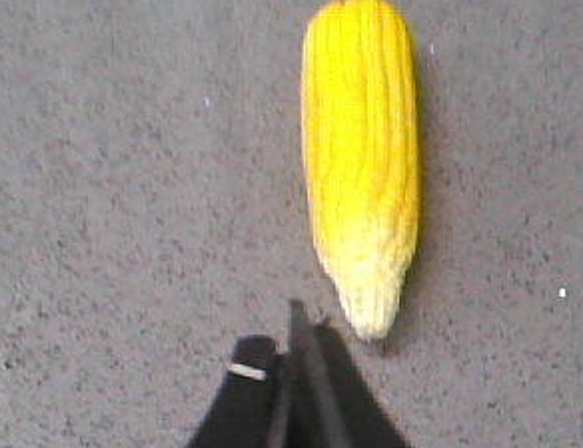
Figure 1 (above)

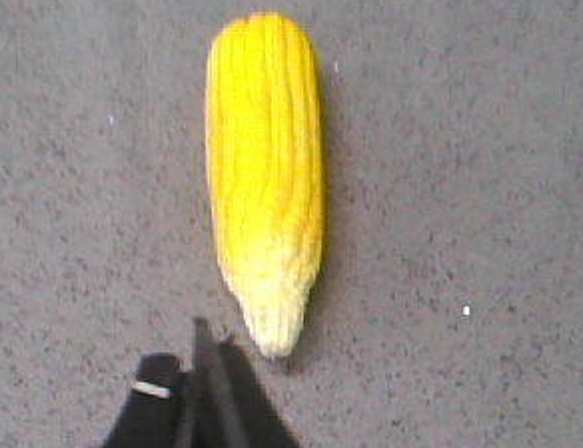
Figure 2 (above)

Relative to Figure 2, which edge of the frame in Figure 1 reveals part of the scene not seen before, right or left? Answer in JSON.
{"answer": "left"}

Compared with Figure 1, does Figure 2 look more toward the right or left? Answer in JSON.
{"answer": "right"}

